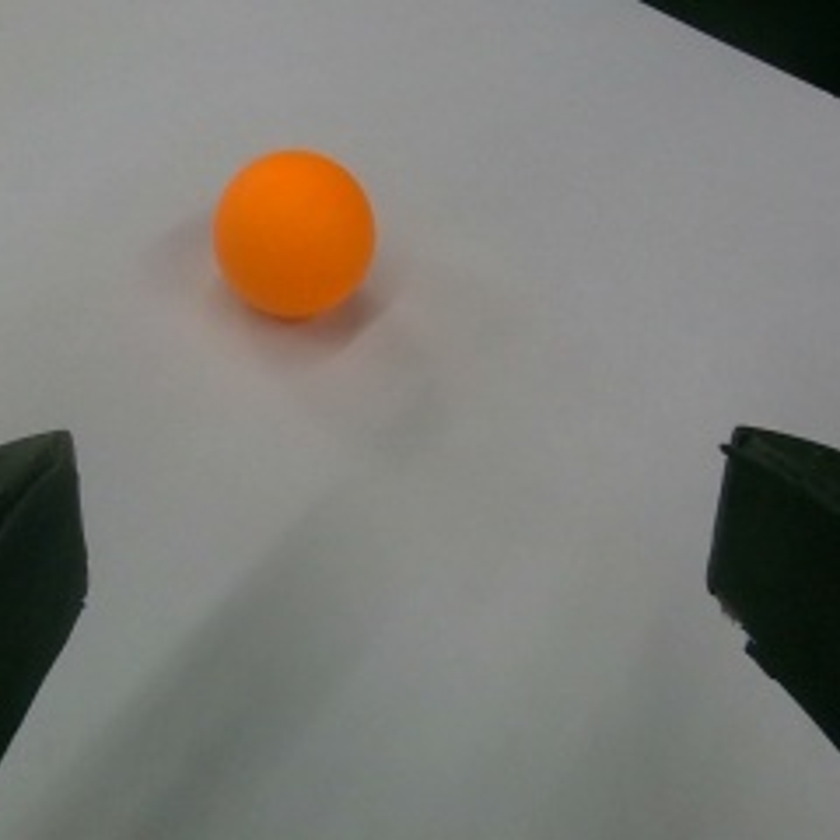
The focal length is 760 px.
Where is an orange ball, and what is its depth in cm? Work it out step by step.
Pixel: (292, 232)
Opposite edges: (294, 148), (294, 320)
Span in pixels = 320 - 148 = 172 px
Physical span ≈ 4.0 cm
Depth = focal length * physical span / span in pixels = 760 * 4.0 / 172 = 17.7 cm
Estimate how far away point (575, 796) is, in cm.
14.0
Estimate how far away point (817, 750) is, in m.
0.15
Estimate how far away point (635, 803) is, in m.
0.14
